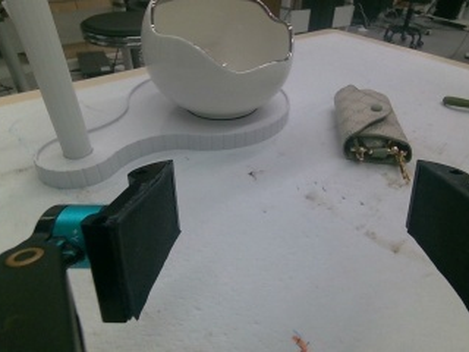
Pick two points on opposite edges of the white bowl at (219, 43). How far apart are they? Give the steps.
Physical span ≈ 12.2 cm
Edge pixels: (144, 59), (290, 59)
Span in pixels = 290 - 144 = 146 px
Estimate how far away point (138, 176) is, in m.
0.093
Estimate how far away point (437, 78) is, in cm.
51.2
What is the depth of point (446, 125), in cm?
36.6
